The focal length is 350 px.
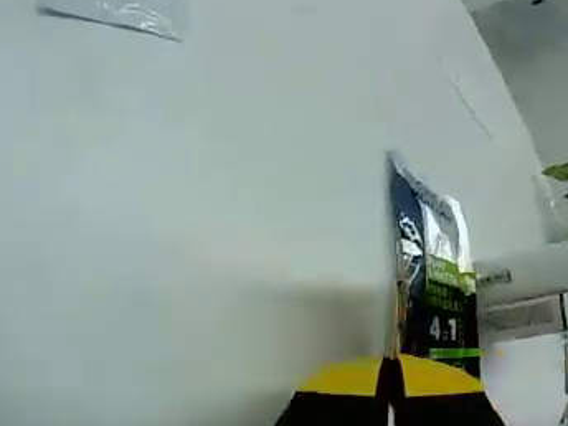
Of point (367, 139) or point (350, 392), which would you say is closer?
point (350, 392)

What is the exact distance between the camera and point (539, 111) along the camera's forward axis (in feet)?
7.230

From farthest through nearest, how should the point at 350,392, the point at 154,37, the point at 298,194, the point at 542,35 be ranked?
the point at 542,35 > the point at 298,194 > the point at 154,37 > the point at 350,392

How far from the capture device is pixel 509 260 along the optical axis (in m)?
0.225

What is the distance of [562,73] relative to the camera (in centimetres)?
208.3

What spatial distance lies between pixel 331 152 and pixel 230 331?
0.347 feet

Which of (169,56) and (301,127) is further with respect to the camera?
(301,127)

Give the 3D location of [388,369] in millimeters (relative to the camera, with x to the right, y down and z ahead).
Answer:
(31, 50, 100)

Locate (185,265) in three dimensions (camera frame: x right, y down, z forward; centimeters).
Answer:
(-3.3, 1.7, 11.1)

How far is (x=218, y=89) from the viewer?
5.36 inches

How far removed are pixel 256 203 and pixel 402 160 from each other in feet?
0.446

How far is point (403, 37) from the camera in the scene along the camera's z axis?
0.310 metres

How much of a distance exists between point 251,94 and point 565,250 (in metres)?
0.235

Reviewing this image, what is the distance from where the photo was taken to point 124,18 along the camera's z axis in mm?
108

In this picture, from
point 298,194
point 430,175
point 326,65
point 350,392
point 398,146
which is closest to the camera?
point 350,392

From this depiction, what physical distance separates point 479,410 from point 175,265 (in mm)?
97

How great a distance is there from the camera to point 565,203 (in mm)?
888

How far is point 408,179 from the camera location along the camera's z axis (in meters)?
0.225

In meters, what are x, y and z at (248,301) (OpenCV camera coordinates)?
(-0.014, 0.032, 0.124)

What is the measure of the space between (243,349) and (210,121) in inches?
3.30

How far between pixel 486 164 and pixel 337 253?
1.246 feet

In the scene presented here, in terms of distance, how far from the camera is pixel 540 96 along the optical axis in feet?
7.258

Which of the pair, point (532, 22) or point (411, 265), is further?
point (532, 22)
